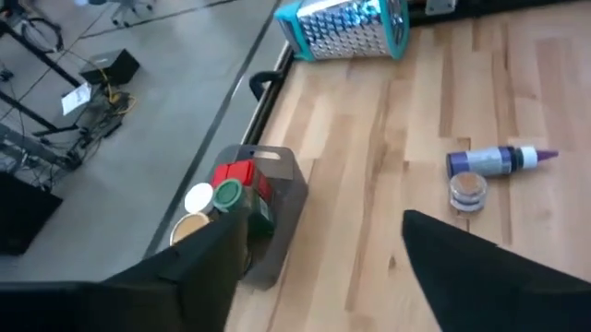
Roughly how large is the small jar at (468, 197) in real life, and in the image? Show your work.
Actual size ≈ 4.6 cm
Endpoints: (468, 172), (468, 211)
Size in the image = 211 − 172 = 39 px
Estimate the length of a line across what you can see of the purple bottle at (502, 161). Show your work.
Actual size ≈ 3.3 cm
Endpoints: (501, 147), (504, 173)
Size in the image = √((504 − 501)² + (173 − 147)²) = 26 px
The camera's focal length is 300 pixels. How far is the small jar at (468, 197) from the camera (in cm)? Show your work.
Depth = focal length × actual size / size in the image = 300 × 4.6 / 39 = 35.4 cm
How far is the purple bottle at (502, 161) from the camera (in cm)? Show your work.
Depth = focal length × actual size / size in the image = 300 × 3.3 / 26 = 38.1 cm
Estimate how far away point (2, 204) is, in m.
2.016
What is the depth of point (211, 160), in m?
1.906
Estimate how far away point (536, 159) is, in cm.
35.4
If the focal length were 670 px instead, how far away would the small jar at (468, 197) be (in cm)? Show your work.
Depth = focal length × actual size / size in the image = 670 × 4.6 / 39 = 79.0 cm
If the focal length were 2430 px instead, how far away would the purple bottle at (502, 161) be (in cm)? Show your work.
Depth = focal length × actual size / size in the image = 2430 × 3.3 / 26 = 308.4 cm
